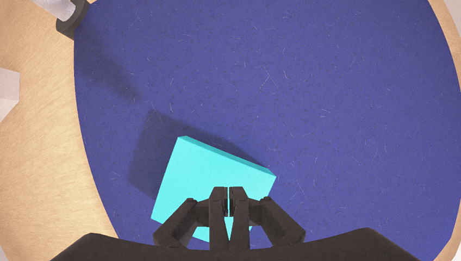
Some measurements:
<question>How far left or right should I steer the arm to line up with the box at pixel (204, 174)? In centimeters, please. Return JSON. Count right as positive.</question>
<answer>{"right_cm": -2.7}</answer>
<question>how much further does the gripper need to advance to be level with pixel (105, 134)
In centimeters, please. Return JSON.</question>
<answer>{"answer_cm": 10.7}</answer>
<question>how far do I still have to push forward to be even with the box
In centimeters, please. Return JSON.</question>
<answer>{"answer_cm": 6.4}</answer>
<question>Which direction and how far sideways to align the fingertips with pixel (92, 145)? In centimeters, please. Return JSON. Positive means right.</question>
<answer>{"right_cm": -22.4}</answer>
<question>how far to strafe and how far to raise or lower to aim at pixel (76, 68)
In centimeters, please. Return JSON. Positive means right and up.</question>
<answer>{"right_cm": -27.9, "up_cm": 16.3}</answer>
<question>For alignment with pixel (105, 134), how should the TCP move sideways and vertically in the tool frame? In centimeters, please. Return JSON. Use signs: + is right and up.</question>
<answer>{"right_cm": -19.4, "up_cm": 4.5}</answer>
